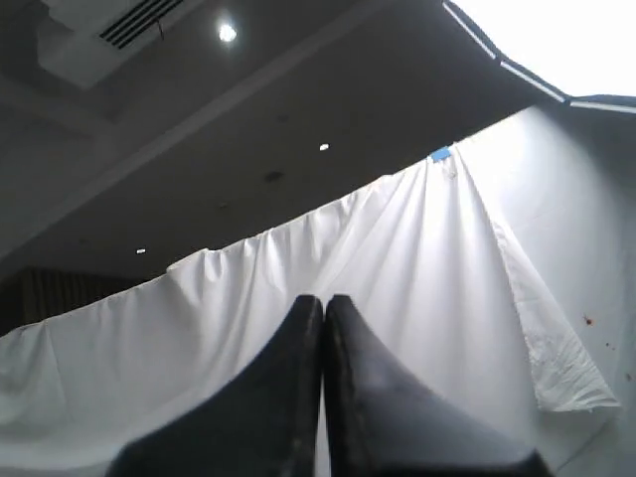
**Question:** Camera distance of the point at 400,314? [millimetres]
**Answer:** Roughly 1211mm.

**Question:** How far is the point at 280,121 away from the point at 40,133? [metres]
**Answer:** About 1.679m apart.

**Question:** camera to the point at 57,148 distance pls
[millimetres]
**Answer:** About 3607mm from the camera.

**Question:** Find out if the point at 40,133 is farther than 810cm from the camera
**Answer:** no

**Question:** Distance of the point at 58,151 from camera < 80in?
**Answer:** no

